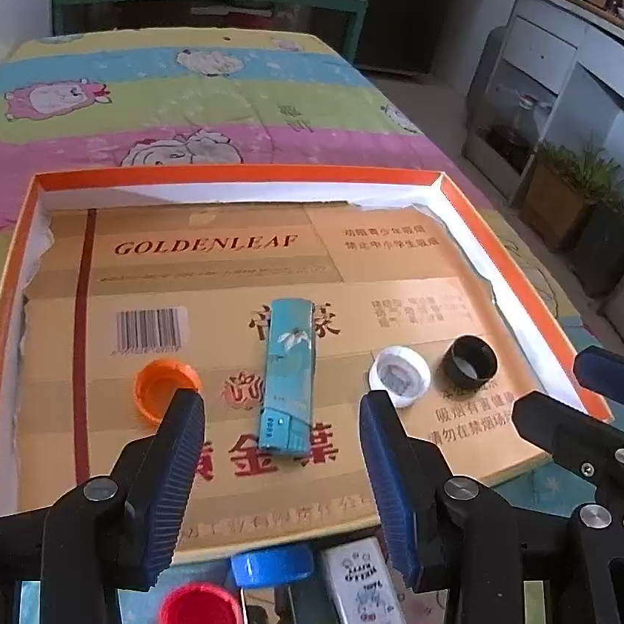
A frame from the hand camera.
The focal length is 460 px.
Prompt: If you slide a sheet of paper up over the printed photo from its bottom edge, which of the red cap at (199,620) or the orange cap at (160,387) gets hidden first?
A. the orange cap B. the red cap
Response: B.

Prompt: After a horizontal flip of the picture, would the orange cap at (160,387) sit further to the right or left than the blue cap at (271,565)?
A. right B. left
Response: A.

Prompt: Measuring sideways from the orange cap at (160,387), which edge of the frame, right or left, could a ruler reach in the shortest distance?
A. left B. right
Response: A.

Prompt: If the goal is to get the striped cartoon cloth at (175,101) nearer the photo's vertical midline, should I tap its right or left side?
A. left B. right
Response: A.

